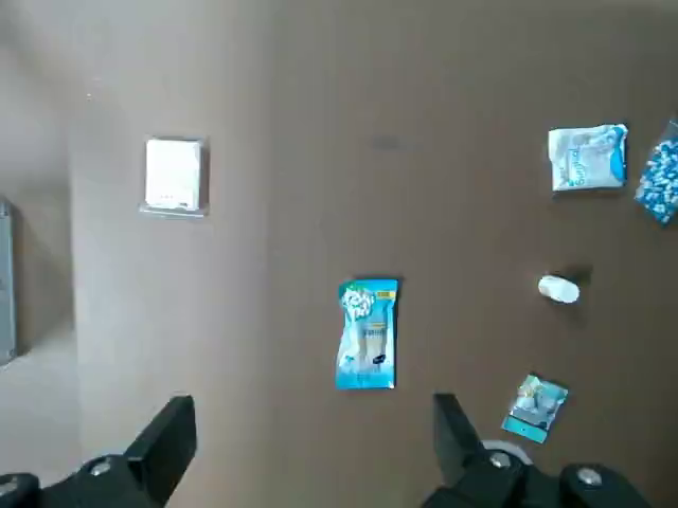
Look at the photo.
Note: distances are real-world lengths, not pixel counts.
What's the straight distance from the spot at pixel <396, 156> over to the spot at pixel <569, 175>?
10.3 inches
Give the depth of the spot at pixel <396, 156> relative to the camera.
24.0 inches
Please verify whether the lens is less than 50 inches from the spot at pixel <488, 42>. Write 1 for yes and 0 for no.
1
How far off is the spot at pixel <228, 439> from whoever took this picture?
25.8 inches
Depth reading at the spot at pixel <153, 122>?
23.7 inches
